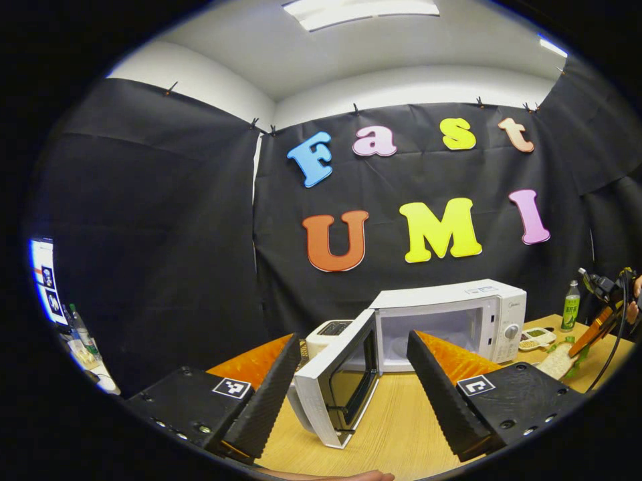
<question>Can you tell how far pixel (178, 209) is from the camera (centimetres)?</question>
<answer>Approximately 79.1 cm</answer>
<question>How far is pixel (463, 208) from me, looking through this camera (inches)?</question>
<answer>Approximately 29.6 in</answer>
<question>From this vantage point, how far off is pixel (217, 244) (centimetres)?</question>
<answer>Approximately 93.7 cm</answer>
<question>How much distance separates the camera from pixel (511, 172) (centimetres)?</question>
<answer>Approximately 64.6 cm</answer>
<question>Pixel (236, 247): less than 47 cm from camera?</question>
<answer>No</answer>
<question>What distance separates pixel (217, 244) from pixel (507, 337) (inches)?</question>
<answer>Approximately 45.1 in</answer>
